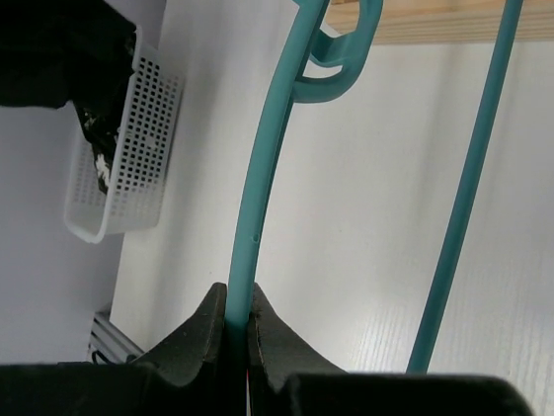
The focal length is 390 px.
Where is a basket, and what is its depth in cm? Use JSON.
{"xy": [129, 207], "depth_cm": 61.9}
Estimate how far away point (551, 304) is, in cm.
24.7
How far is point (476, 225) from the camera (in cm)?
28.6
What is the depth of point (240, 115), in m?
0.531
